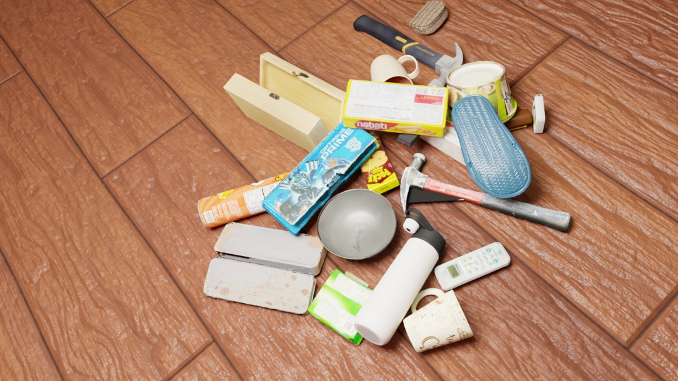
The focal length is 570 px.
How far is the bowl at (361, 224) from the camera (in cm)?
107.8
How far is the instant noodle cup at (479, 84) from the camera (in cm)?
115.4
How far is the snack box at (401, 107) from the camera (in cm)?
111.4
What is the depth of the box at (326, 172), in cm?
109.8
